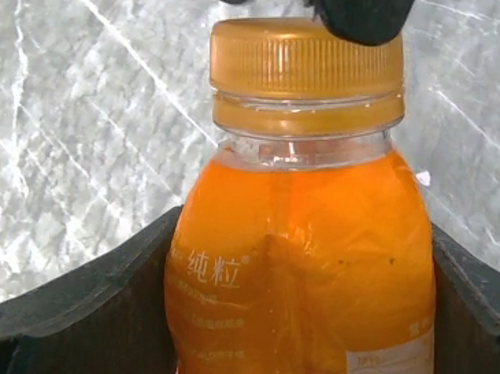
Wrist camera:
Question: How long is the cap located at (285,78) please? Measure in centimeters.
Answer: 3.7 cm.

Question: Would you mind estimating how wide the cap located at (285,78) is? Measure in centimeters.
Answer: 2.1 cm.

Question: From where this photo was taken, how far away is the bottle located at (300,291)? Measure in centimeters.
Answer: 9.7 cm.

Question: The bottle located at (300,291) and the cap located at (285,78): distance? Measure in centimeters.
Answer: 3.8 cm.

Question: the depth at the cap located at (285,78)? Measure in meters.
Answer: 0.095 m.

